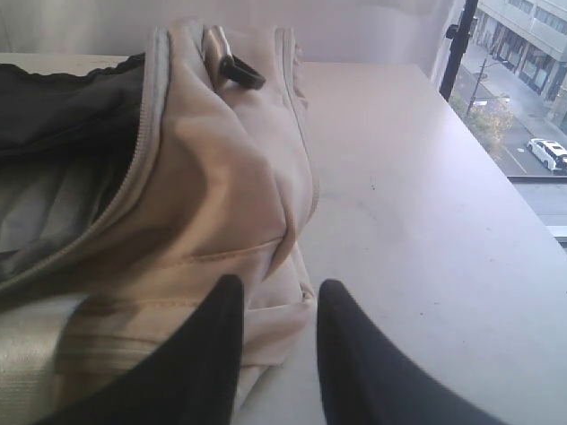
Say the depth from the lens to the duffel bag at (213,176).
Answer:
Looks like 17.8 centimetres.
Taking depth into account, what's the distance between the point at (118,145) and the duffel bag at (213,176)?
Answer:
Straight line: 18.0 centimetres.
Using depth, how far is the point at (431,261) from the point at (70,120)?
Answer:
Roughly 26.9 centimetres.
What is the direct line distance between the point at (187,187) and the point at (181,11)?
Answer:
Approximately 52.9 centimetres.
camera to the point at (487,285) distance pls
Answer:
About 29.4 centimetres.
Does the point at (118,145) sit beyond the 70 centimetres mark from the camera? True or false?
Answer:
False.
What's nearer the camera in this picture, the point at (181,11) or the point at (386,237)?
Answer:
The point at (386,237), it seems.
